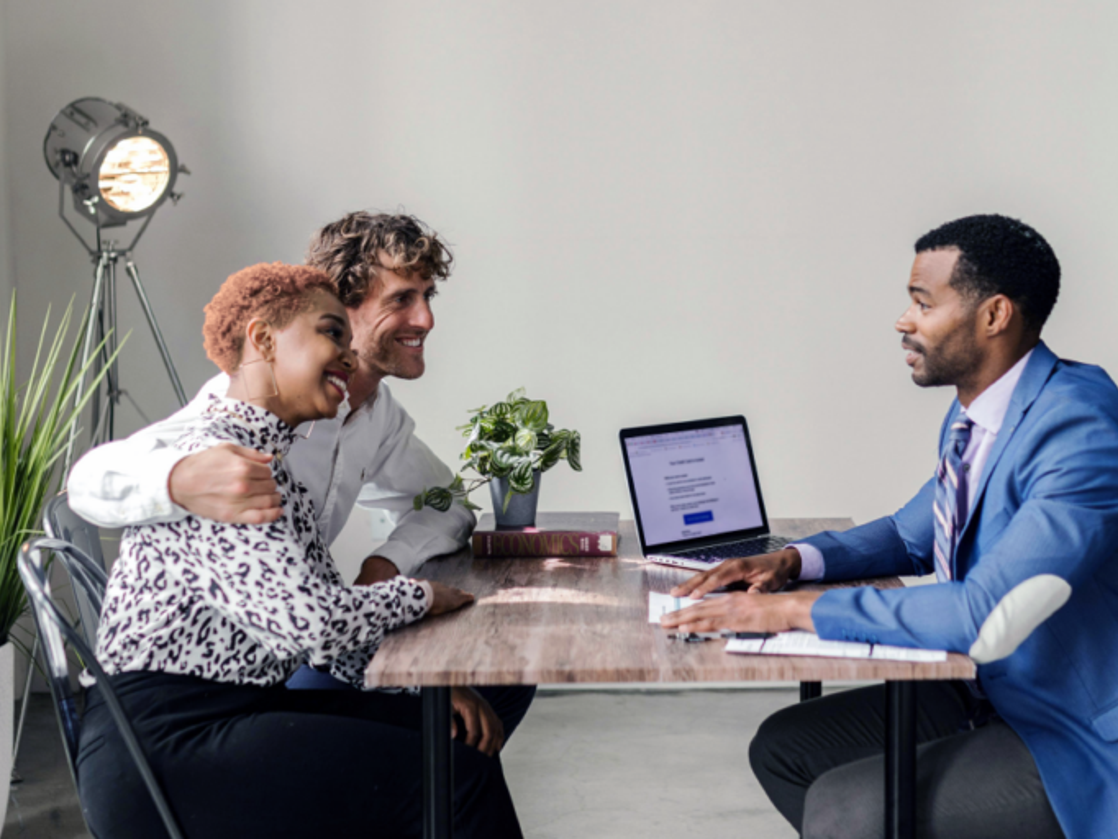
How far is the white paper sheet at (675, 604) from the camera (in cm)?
187.7
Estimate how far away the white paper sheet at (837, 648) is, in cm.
158.1
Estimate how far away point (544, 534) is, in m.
2.352
